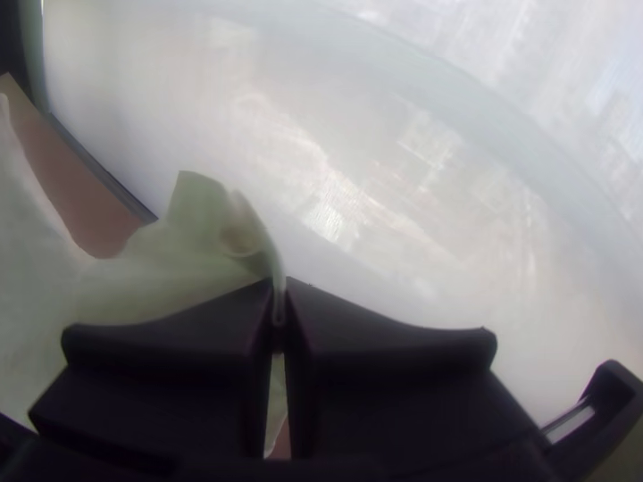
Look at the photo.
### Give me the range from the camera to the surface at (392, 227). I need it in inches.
I'd estimate 16.2 inches.

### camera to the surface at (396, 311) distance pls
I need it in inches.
It's 19.5 inches away.

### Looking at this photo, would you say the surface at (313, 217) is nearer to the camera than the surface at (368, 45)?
No.

